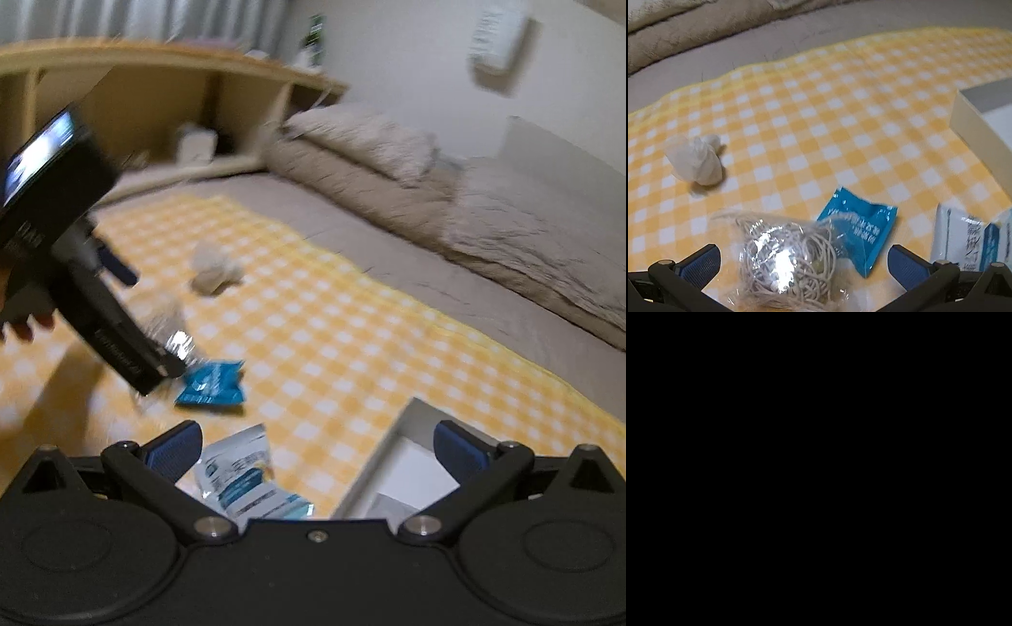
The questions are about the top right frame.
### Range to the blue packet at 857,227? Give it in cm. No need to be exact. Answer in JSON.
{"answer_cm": 20}

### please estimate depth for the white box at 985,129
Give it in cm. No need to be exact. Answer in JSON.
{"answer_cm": 22}

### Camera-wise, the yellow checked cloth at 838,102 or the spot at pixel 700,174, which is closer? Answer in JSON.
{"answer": "spot at pixel 700,174"}

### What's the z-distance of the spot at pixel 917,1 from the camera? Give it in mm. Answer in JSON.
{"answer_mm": 645}

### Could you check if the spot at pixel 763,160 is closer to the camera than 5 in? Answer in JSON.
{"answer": false}

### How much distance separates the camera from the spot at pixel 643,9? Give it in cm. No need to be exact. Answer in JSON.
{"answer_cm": 49}

